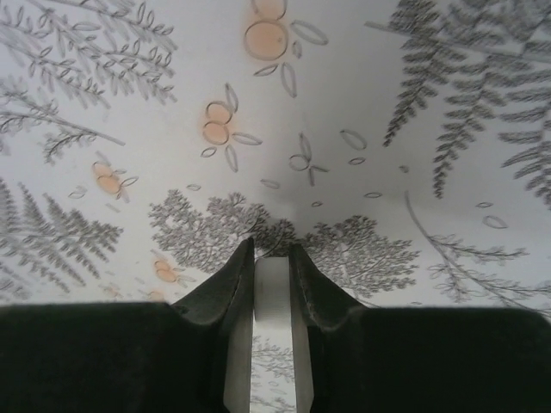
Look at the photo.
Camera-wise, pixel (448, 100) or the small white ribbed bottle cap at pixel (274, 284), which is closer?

pixel (448, 100)

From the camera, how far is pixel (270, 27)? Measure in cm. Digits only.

10

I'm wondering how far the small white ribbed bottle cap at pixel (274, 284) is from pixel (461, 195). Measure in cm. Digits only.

8

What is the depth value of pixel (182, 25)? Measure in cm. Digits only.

10

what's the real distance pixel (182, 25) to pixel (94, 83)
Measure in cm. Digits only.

4

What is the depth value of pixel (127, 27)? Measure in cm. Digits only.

10

